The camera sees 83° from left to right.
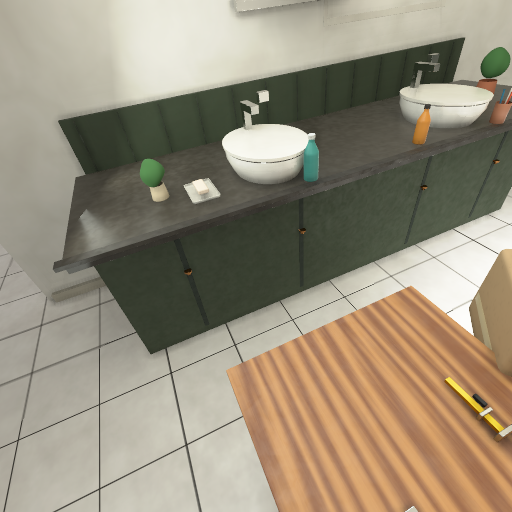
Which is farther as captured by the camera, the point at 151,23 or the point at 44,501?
the point at 151,23

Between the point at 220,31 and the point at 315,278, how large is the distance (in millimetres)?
1715

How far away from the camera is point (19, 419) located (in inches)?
64.33

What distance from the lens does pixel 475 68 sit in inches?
107.20

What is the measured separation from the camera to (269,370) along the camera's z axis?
0.833m

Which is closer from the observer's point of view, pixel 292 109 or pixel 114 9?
pixel 114 9

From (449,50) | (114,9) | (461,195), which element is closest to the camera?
(114,9)

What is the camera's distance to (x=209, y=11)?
5.564 feet

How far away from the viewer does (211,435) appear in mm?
1464

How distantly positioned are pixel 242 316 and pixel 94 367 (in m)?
0.997

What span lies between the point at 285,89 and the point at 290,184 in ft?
3.540

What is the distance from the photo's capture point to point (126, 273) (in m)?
1.450

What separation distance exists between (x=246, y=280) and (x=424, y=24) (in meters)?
2.468

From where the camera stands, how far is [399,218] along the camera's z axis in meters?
2.098

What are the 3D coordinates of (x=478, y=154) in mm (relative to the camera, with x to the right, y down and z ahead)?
(1582, -722, 2043)

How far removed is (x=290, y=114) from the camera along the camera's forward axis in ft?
7.253

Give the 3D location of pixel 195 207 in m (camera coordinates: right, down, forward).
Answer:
(-0.286, -0.229, 1.359)

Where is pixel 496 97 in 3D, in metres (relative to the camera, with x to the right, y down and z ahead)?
(1.769, -1.166, 2.113)

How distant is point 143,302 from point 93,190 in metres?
0.699

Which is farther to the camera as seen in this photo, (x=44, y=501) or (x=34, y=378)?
(x=34, y=378)

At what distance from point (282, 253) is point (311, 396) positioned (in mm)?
1123

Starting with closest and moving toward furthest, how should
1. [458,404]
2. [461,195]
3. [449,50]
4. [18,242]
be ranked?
[458,404]
[18,242]
[461,195]
[449,50]

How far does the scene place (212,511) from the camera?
1.239 m
